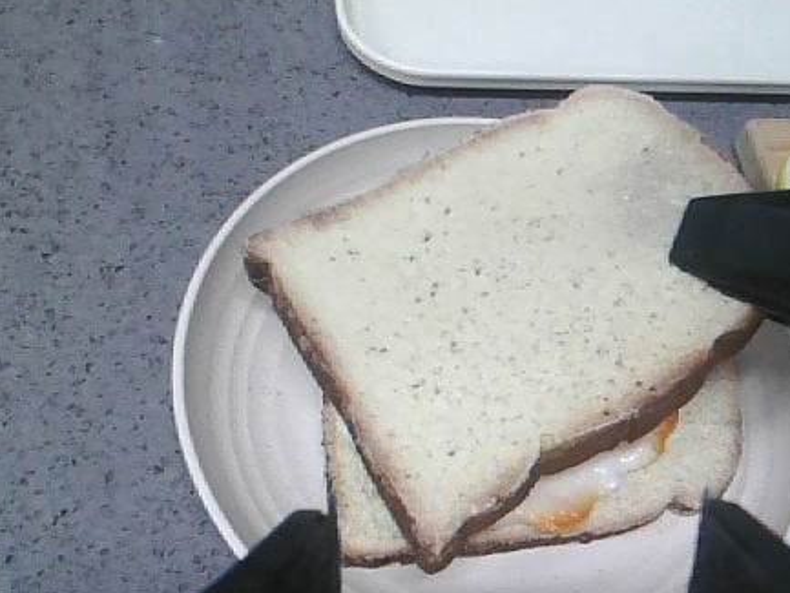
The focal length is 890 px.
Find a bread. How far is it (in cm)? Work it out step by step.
Pixel: (497, 322)
Opposite edges: (336, 408), (735, 173)
Apparent span = sqrt((735 - 336)^2 + (408 - 173)^2) = 463 px
Physical span ≈ 14.3 cm
Distance from the camera = focal length * physical span / apparent span = 890 * 14.3 / 463 = 27.5 cm
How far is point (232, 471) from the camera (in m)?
0.254
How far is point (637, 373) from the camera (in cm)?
25.3
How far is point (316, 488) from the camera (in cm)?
26.8
